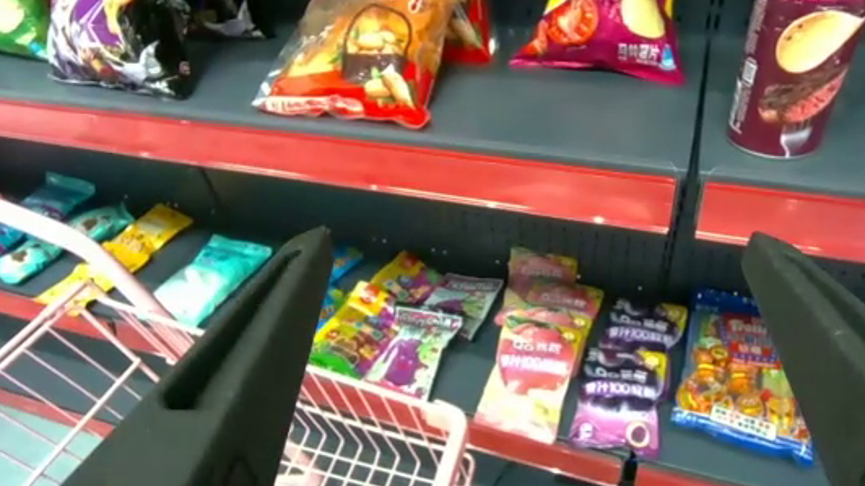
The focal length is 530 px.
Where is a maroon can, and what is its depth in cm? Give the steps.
Location: (812, 10)
Endpoints: (746, 45), (845, 69)
Apparent size = √((845 - 746)² + (69 - 45)²) = 102 px
Real size ≈ 6.3 cm
Distance from the camera = focal length × real size / apparent size = 530 × 6.3 / 102 = 32.7 cm
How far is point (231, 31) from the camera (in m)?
0.66
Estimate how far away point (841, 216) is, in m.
0.34
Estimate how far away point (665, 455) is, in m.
0.64
